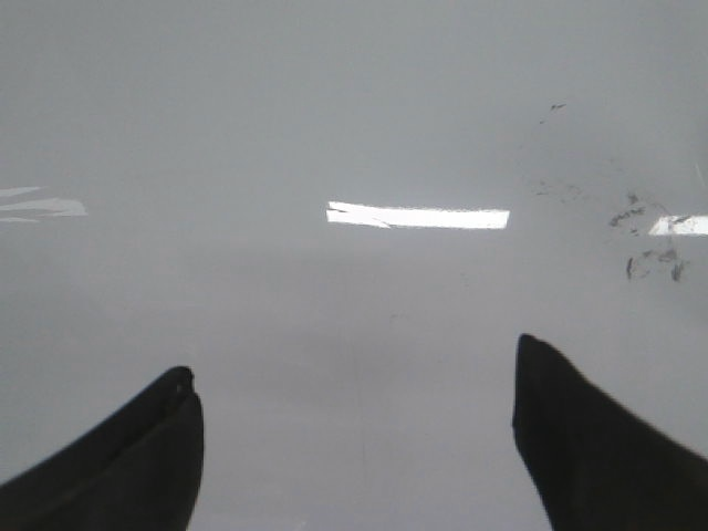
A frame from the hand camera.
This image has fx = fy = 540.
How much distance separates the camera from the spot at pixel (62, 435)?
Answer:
Roughly 38.9 cm.
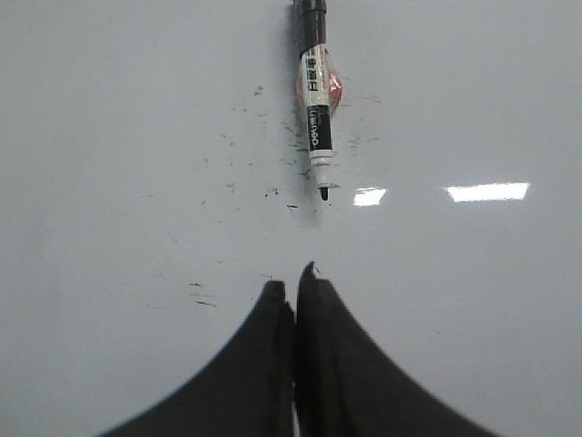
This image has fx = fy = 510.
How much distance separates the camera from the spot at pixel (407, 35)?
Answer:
Roughly 33.3 cm.
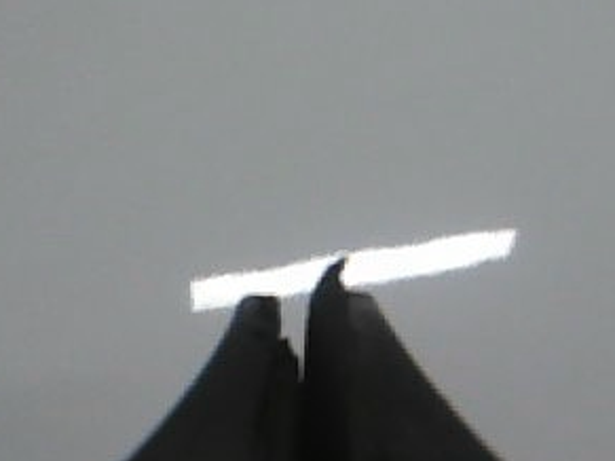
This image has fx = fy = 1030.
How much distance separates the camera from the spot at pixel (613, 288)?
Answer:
Roughly 38.6 cm.
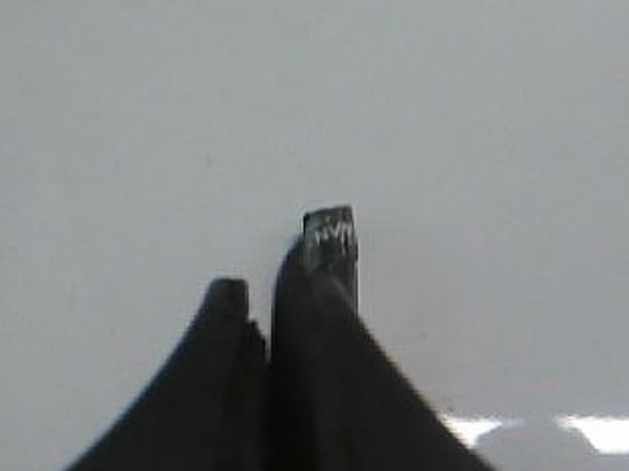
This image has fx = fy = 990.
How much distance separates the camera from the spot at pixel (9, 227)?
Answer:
Roughly 41.5 cm.
